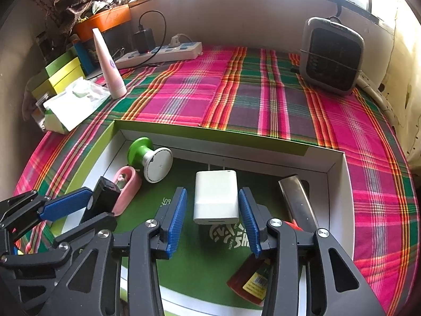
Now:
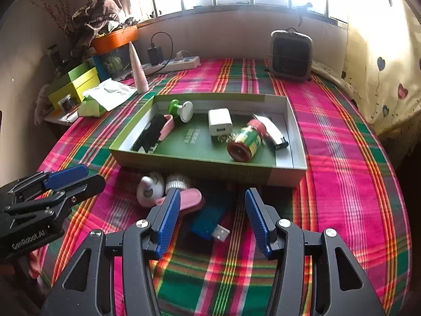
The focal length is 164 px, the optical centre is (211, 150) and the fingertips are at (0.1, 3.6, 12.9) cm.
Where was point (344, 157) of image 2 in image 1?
[385, 253]
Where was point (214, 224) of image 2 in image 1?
out of view
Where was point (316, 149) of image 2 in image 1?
[358, 247]
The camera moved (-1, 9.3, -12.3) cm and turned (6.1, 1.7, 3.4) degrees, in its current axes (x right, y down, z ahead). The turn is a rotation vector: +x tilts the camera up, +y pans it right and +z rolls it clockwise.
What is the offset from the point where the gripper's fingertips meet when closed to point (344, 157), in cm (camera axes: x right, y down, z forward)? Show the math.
In image 1: (385, 253)
Lens distortion: too large to triangulate
Estimated depth ≈ 18.2 cm
Right of the camera ≈ 19.6 cm
Down from the camera ≈ 1.0 cm
Offset = (right, down, depth) − fingertips = (19.6, 1.0, 18.2) − (0.1, 3.6, 12.9) = (19.5, -2.6, 5.3) cm
Would closing now pinch that exact spot? no
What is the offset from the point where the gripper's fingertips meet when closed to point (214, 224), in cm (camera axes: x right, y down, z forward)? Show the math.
In image 1: out of view, so can't triangulate
Estimated depth ≈ 13.8 cm
Right of the camera ≈ 0.3 cm
Down from the camera ≈ 6.7 cm
Offset = (right, down, depth) − fingertips = (0.3, 6.7, 13.8) − (0.1, 3.6, 12.9) = (0.2, 3.1, 0.9) cm
Would closing now pinch that exact spot? no
